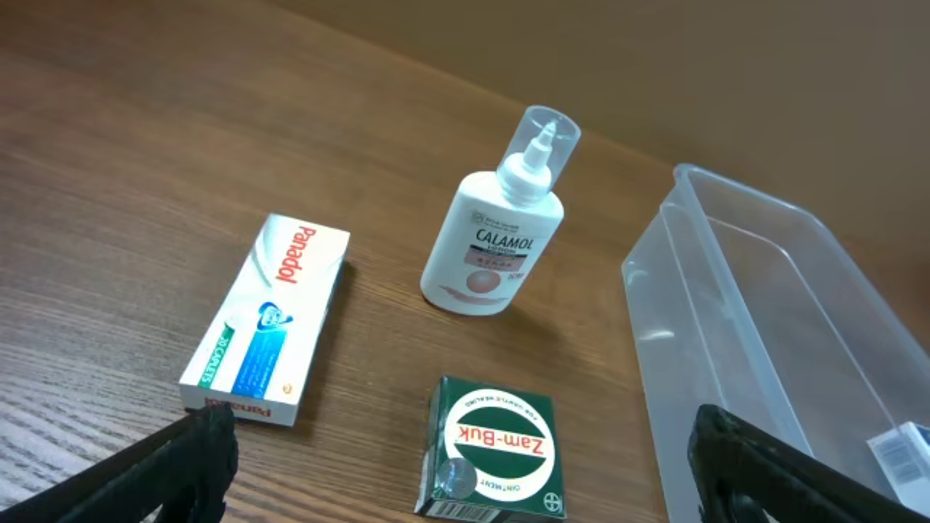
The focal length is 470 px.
Is the small white bottle narrower than 2 centimetres or not? (yes/no) -> No
Is the white Panadol box @ [247, 371] to the right of the small dark green Zam-Buk box @ [491, 459] or to the left of it, in the image? -> left
Which side is the small white bottle on compared to the white Panadol box @ [247, 371] in the image, right or left? -> right
To reach the white Panadol box @ [247, 371] in this image, which way should the small white bottle go vertically? -> down
